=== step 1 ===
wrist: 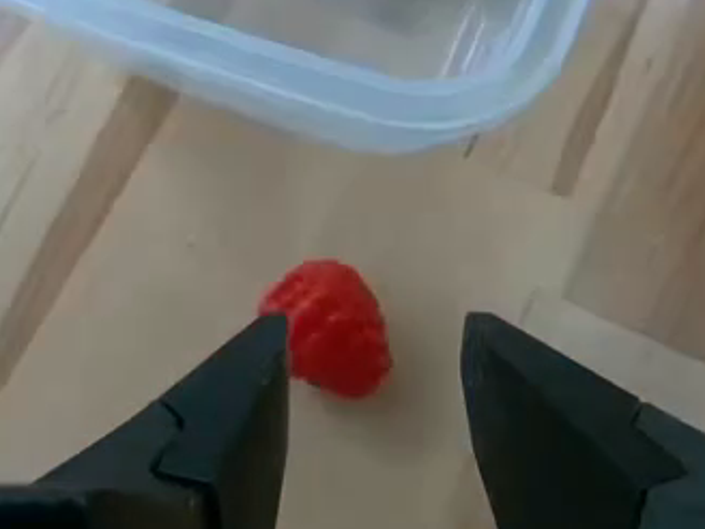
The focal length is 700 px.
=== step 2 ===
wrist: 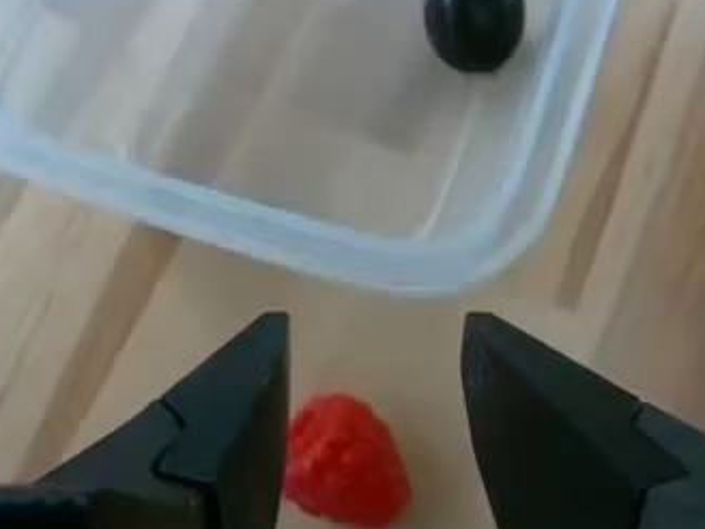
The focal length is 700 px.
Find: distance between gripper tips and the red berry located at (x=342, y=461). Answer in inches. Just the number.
1.3
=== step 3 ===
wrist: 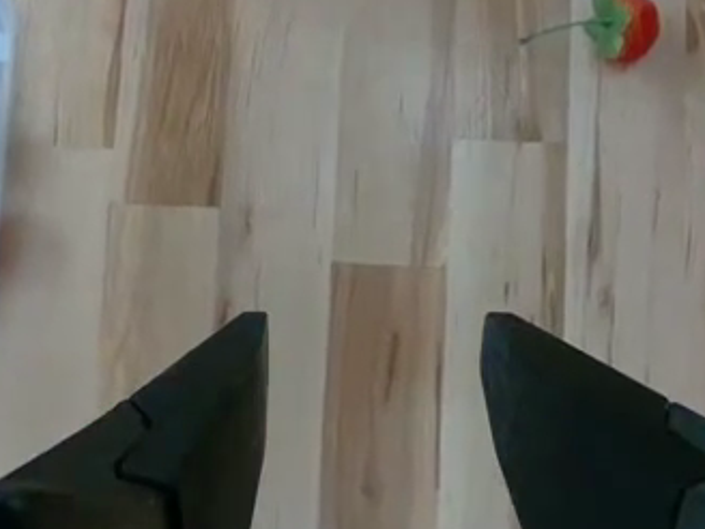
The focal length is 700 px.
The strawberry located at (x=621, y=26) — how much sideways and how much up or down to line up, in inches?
right by 3.8; up by 1.5
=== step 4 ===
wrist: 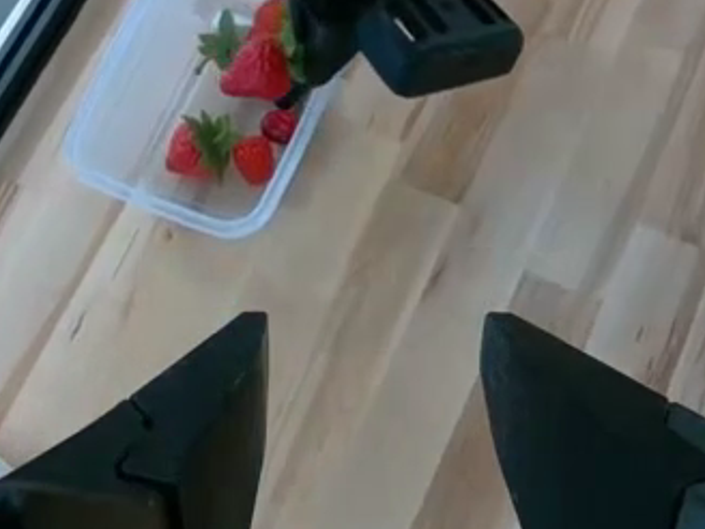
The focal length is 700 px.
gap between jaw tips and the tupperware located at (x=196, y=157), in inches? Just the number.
12.4
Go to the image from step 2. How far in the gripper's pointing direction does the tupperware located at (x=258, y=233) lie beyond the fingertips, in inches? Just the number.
2.3
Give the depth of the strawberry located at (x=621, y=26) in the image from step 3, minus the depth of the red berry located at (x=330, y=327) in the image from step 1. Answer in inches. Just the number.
4.8
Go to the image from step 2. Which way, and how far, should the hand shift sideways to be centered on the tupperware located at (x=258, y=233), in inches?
left by 1.0
